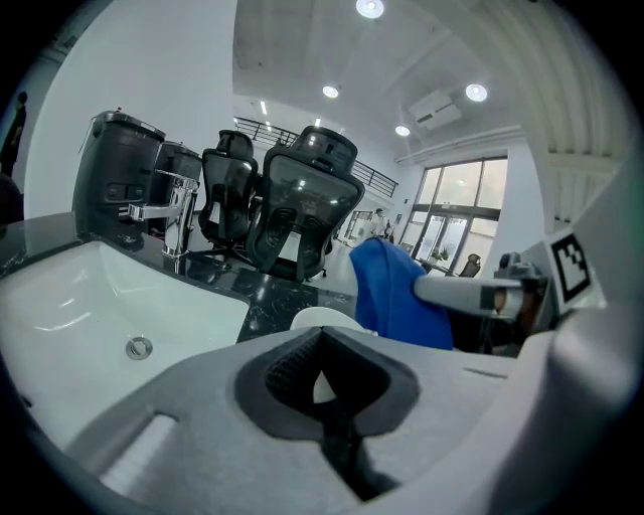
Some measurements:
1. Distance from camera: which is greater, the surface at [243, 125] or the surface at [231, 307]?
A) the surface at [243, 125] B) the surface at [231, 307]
A
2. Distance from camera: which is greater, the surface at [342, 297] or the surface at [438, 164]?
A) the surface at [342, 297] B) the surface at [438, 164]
B
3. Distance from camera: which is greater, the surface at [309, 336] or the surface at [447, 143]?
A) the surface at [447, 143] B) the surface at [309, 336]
A
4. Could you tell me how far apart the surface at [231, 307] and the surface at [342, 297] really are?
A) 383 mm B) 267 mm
B
